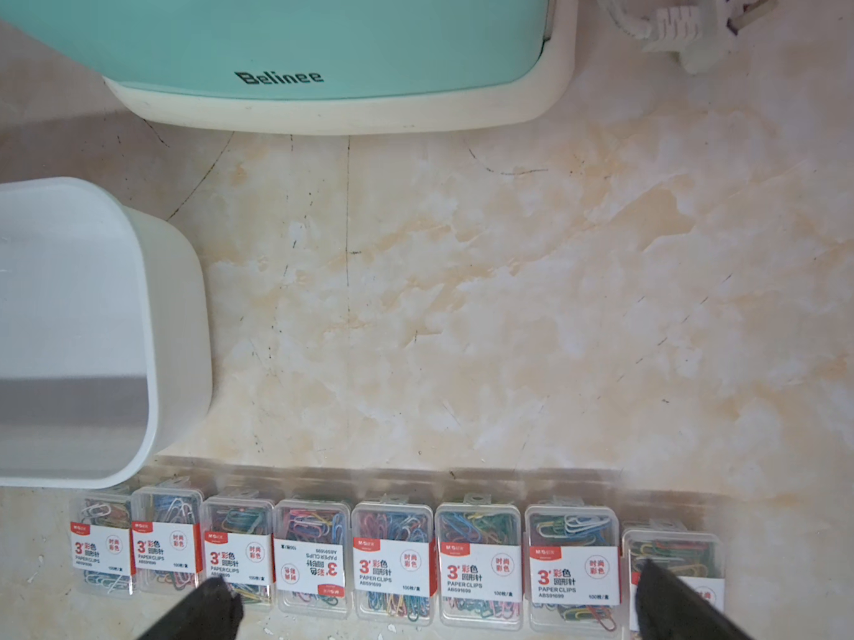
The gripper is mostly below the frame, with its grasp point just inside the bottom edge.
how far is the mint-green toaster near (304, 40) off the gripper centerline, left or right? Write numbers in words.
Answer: Six centimetres left.
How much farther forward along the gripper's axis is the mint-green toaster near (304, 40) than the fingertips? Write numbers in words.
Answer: Fifteen centimetres.
